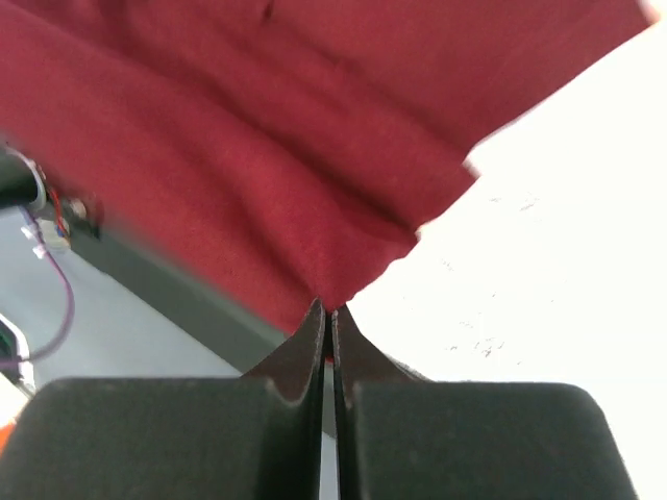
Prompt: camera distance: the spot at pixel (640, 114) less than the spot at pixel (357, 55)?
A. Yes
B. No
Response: A.

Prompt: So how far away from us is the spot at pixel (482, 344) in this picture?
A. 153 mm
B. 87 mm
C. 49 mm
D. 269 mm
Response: D.

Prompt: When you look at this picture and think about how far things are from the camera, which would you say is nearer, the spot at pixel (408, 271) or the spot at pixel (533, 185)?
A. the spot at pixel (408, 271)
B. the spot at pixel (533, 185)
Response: B.

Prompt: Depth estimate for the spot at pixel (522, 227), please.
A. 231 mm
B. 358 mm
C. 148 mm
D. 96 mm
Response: A.

